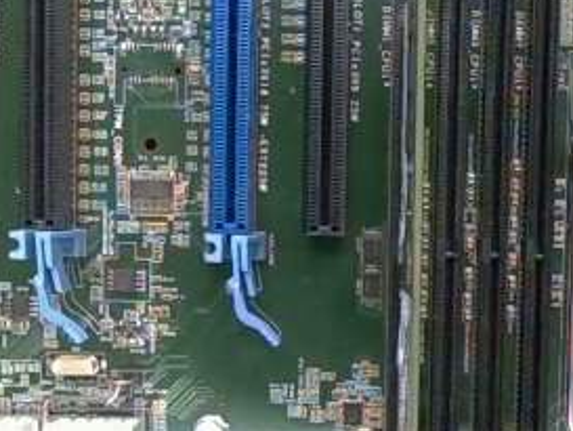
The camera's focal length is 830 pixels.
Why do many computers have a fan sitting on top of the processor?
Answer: It helps carry heat away so the processor doesn't overheat.
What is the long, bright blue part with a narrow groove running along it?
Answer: A PCIe expansion slot
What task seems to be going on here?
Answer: The robot seems to be working on or inspecting the inside of a computer.
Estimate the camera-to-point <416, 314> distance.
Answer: 17.3 centimeters
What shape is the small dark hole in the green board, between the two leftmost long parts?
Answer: Round
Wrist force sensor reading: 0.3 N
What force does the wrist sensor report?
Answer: 0.3 N
